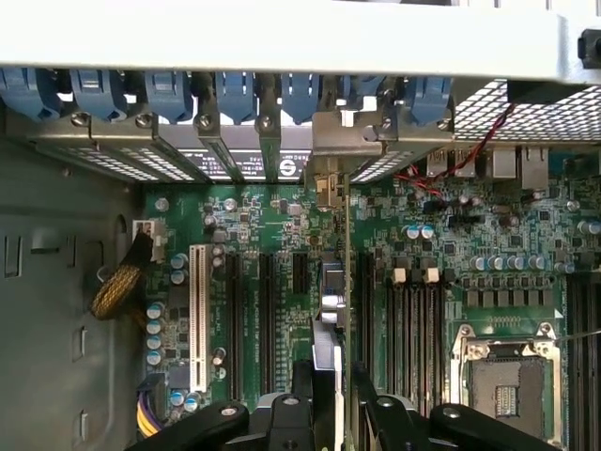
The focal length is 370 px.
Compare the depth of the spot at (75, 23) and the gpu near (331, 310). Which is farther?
The gpu near (331, 310)
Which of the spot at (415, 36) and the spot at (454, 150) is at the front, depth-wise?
The spot at (415, 36)
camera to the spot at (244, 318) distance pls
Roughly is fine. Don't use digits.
Twenty-three centimetres
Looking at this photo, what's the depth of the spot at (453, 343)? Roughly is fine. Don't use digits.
Twenty-four centimetres
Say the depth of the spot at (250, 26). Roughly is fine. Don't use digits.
Eight centimetres
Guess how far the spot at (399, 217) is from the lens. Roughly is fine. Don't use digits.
Twenty-four centimetres
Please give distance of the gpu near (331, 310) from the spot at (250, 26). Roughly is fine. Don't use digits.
Ten centimetres
